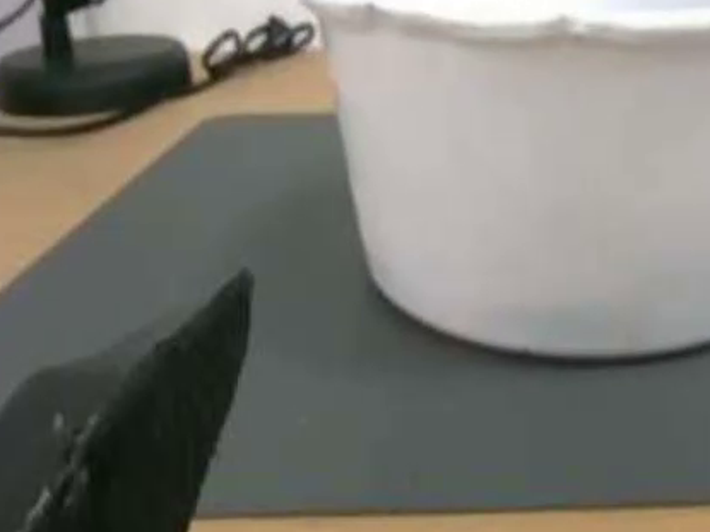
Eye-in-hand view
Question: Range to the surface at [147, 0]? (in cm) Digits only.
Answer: 91.6

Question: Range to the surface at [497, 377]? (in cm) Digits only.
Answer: 29.4

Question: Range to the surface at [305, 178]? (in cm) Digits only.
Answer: 50.8

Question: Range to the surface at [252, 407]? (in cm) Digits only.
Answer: 29.9

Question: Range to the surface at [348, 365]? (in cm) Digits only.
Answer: 31.5

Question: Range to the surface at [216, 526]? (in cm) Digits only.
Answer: 25.3

